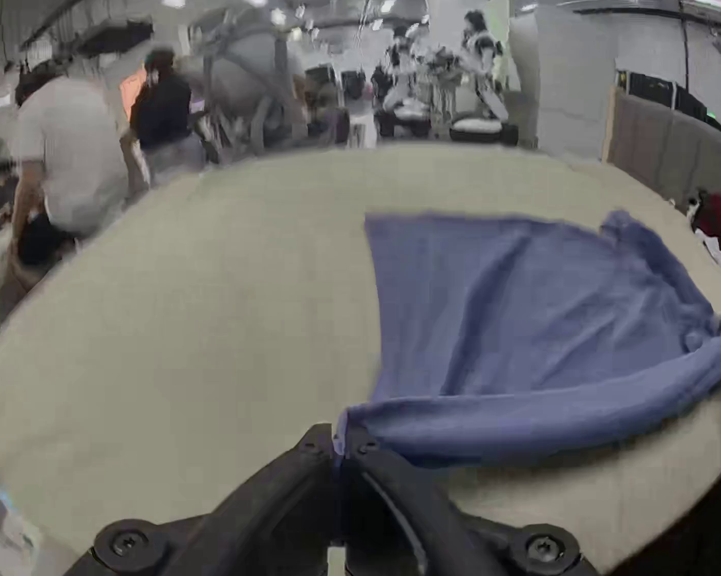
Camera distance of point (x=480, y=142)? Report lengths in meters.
It's roughly 2.53 meters from the lens.
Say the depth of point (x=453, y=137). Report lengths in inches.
Maybe 104 inches.
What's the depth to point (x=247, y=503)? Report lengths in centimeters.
Roughly 6 centimeters from the viewpoint.
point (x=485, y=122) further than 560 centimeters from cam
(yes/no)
No
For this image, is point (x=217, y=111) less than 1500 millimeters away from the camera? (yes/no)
Yes
